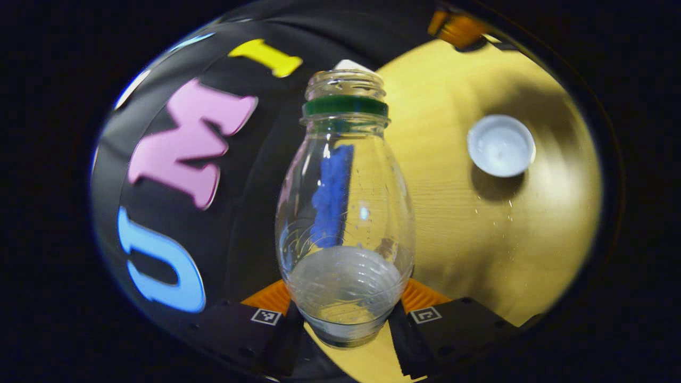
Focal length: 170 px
When you look at this photo, can you tell me which of the two, point (367, 254) or point (467, 164), is positioned farther away from the camera that took it? Point (467, 164), it's more distant.
How far away does point (365, 279) sit from the point where this was shot? Point (365, 279) sits about 2.8 in away.
Please tell me the depth of point (366, 304) as seen from the camera. It's 2.7 in away.
Estimate the camera's range to point (202, 184). I'd estimate 12.2 in.
Distance between point (365, 279) and point (322, 265) please About 0.9 in.
If I'm looking through this camera, how far away is point (266, 291)? The depth is 3.6 in.
How much is the distance from point (467, 164) to point (202, 184)? They're about 20.9 in apart.
